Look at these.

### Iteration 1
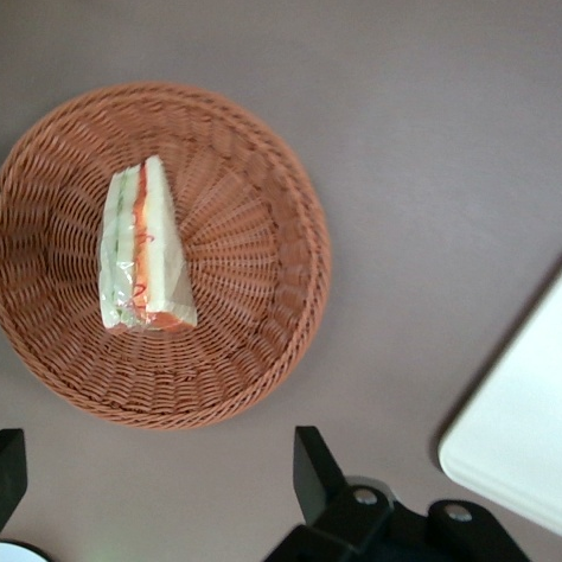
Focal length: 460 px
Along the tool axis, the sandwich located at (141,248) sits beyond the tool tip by 179 millimeters.
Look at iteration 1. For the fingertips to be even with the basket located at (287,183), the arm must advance 208 millimeters.

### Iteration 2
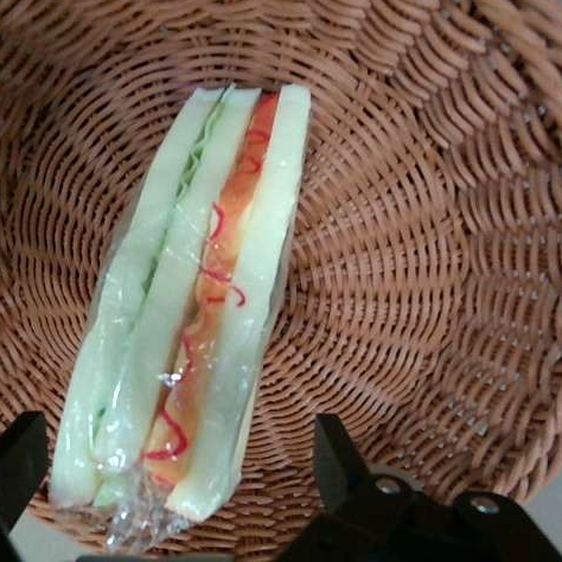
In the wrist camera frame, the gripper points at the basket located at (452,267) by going up.
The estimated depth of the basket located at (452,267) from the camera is 193 millimeters.
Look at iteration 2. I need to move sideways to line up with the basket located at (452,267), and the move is 110 millimeters to the right.
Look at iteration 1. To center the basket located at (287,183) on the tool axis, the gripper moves 66 millimeters to the right and 96 millimeters up.
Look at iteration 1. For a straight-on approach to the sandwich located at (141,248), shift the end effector 43 millimeters to the left and 49 millimeters up.
